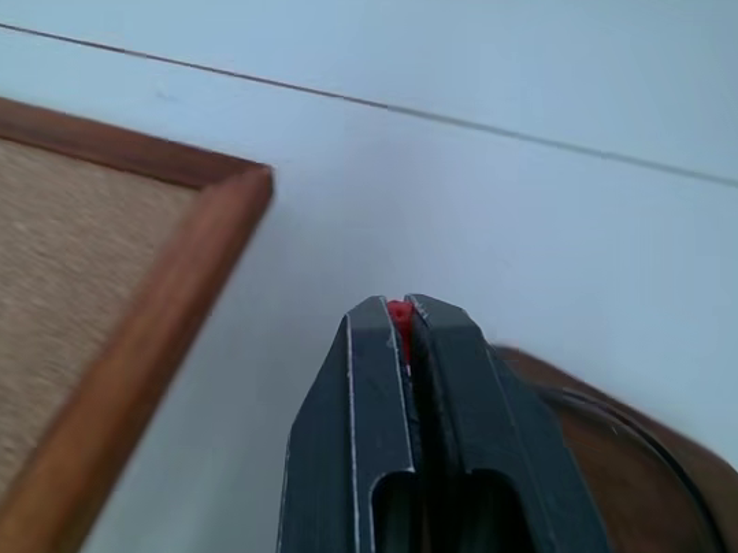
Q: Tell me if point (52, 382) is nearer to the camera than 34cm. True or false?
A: True
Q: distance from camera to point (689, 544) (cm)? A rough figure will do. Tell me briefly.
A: From the lens, point (689, 544) is about 12cm away.
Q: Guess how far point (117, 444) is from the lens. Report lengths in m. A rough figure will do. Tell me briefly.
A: The camera sees point (117, 444) at a depth of 0.13m.
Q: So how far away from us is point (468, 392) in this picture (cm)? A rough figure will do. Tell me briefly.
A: The camera sees point (468, 392) at a depth of 7cm.
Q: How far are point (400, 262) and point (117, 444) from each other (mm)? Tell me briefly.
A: The Euclidean distance from point (400, 262) to point (117, 444) measures 98mm.
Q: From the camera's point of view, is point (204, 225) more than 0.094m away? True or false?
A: True
